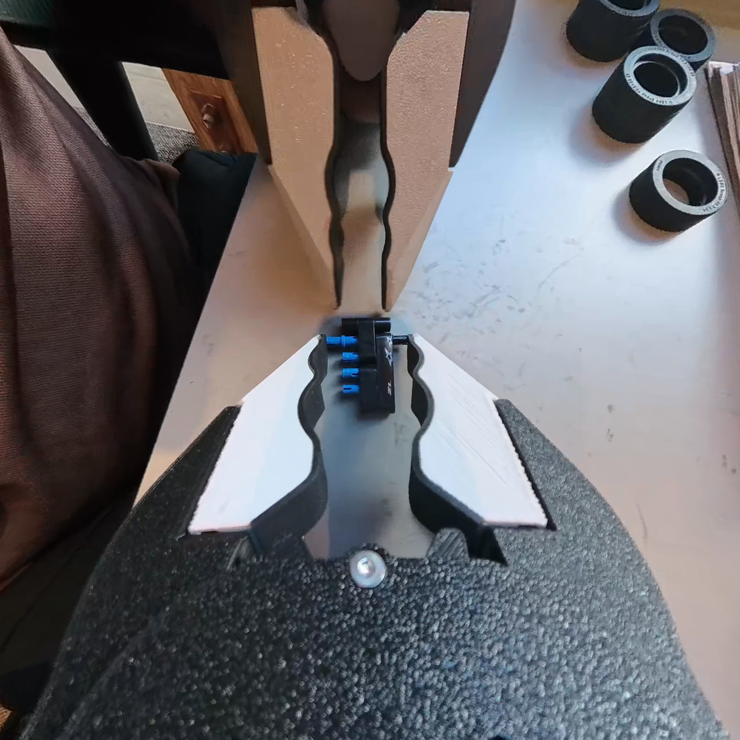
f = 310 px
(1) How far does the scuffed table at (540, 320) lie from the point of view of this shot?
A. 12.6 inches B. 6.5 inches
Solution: B
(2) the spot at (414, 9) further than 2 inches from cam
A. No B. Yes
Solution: B
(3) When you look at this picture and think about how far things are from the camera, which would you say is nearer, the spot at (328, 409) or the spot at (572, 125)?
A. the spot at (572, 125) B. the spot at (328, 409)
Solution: B
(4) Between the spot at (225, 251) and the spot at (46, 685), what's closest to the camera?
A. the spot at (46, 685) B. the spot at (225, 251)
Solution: B
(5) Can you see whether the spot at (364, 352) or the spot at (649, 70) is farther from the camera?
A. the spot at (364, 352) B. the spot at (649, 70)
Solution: B
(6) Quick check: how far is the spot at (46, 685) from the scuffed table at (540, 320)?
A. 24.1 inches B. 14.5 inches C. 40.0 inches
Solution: B
